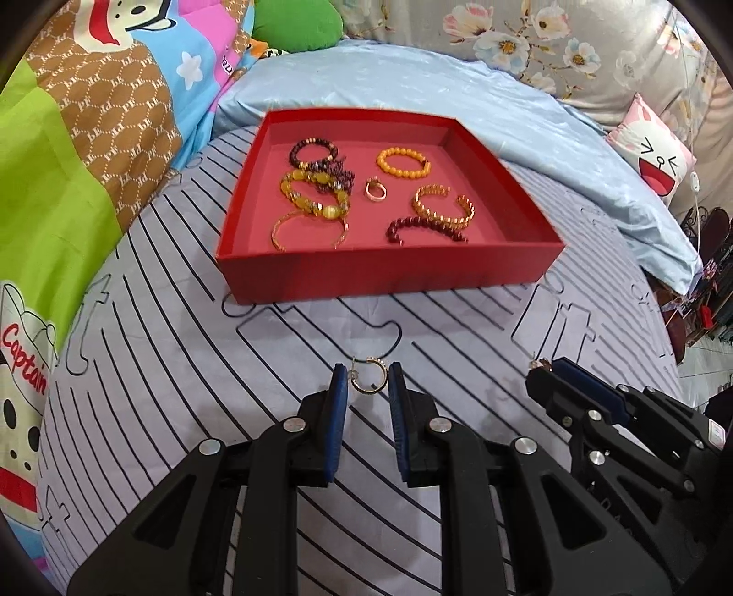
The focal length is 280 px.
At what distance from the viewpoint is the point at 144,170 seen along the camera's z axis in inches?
8.48

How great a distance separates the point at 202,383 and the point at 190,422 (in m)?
0.026

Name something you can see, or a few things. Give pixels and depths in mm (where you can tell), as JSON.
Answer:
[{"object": "ring", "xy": [376, 189]}, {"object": "red tray", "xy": [380, 275], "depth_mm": 174}, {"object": "pink pillow", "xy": [651, 151]}, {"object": "gold hoop earring", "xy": [369, 392]}, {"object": "grey striped sheet", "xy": [183, 367], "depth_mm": 148}, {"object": "pale blue blanket", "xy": [527, 119], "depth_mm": 445}]

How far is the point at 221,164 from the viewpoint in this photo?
0.891 ft

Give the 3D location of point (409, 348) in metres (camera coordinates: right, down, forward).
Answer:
(0.027, 0.031, 0.174)

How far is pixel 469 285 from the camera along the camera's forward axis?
201mm

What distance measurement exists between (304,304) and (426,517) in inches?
6.00

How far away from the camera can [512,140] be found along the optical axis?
1.131 ft

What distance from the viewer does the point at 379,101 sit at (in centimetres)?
33.5

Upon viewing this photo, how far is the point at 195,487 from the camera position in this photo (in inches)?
1.83

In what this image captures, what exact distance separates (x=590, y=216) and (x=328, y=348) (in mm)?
424

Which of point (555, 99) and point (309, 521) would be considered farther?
point (555, 99)

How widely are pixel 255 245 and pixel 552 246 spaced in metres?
0.225

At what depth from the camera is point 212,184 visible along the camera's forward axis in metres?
0.249

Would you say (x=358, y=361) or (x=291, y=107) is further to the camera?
(x=291, y=107)

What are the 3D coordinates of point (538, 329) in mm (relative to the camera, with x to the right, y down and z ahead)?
(135, 25, 192)

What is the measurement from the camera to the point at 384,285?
7.23 inches

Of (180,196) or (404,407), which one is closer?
(404,407)
